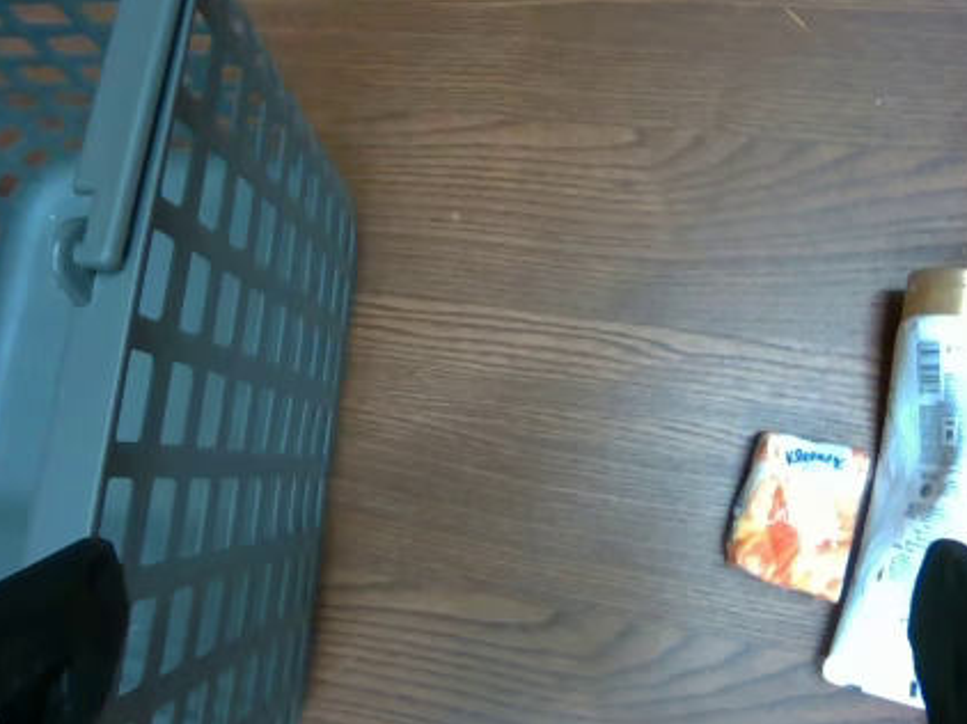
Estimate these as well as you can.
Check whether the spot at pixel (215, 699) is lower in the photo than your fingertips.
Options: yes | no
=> yes
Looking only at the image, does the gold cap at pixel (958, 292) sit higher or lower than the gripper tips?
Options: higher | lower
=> higher
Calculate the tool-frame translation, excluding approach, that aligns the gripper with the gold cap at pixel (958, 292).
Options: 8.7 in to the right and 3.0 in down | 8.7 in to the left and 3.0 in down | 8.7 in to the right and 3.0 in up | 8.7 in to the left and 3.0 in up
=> 8.7 in to the right and 3.0 in down
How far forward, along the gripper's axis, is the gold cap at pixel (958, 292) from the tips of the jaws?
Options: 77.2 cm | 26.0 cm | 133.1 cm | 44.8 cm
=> 26.0 cm
